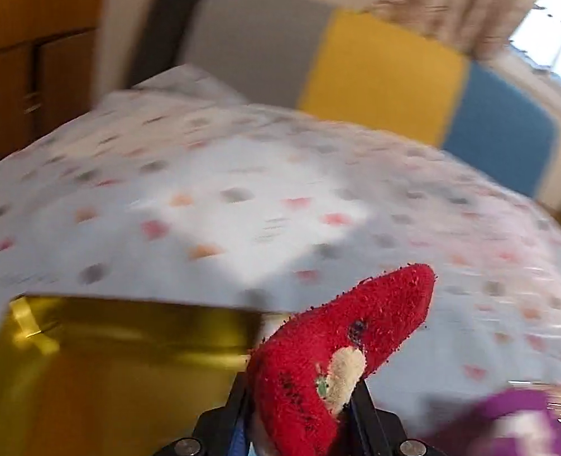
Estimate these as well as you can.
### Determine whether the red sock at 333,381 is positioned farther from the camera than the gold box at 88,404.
nope

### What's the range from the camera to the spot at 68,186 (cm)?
Roughly 42.0 centimeters from the viewpoint.

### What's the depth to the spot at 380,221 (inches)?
I'd estimate 22.3 inches.

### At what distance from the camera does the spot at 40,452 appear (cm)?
16.9 centimeters.

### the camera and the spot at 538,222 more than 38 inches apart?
nope

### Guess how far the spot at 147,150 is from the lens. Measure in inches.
Roughly 20.6 inches from the viewpoint.

